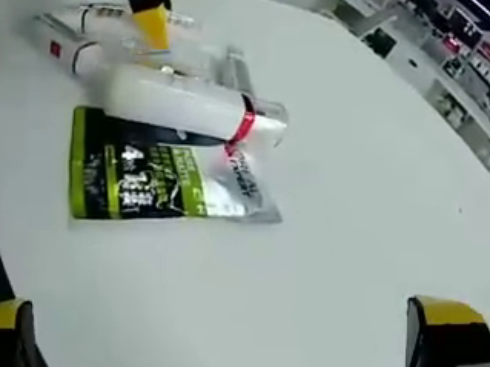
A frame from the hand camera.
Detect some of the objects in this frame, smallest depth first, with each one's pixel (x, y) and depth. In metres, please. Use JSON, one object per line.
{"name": "green black snack bag", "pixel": [119, 169], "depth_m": 0.221}
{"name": "white plastic bottle", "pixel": [137, 92], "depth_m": 0.247}
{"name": "white plastic bottle", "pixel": [79, 56], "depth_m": 0.264}

